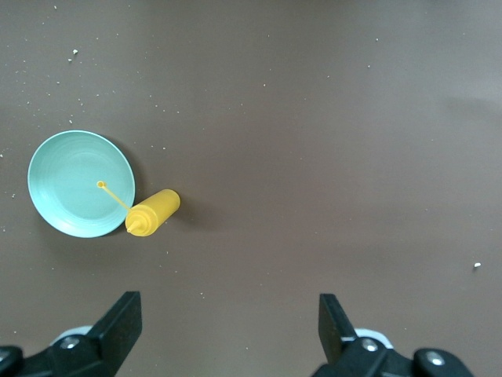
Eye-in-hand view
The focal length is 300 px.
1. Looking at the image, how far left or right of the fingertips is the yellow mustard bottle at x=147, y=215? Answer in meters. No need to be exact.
Left 0.14 m
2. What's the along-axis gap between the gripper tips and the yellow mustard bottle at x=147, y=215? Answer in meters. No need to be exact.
0.27 m
